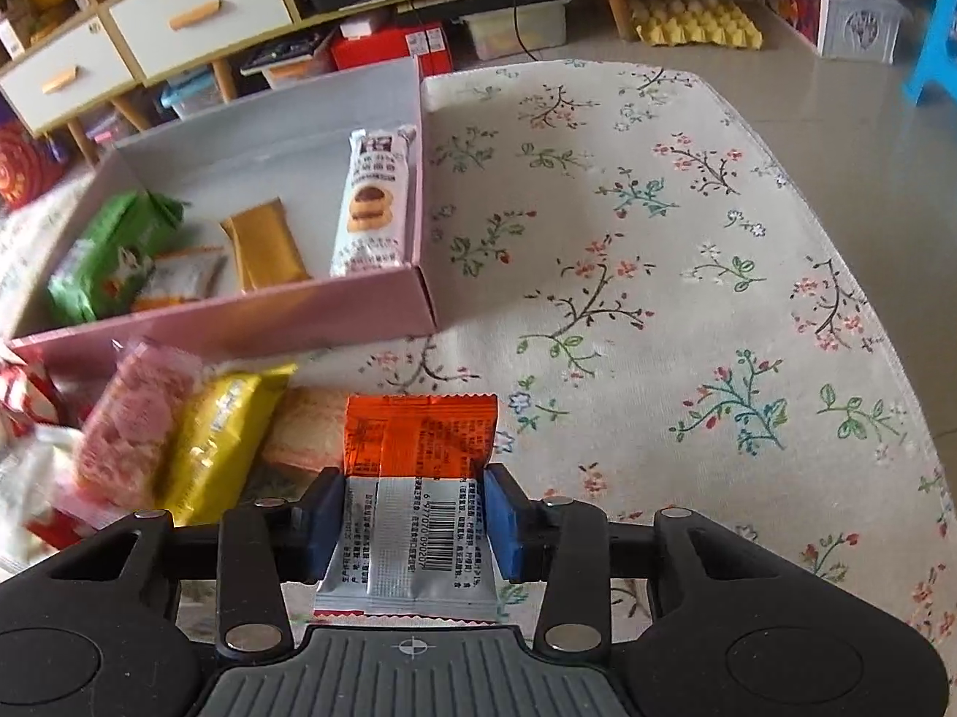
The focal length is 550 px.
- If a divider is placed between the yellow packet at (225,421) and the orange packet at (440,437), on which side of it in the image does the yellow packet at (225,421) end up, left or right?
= left
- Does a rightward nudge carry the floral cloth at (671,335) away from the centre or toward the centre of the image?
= away from the centre
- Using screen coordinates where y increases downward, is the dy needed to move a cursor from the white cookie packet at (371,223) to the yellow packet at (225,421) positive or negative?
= positive
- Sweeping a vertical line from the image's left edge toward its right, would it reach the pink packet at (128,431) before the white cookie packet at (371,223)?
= yes
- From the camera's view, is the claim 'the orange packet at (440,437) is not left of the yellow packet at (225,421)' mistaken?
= no
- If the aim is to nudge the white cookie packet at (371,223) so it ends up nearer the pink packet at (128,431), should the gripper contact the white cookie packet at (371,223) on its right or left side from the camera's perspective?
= right
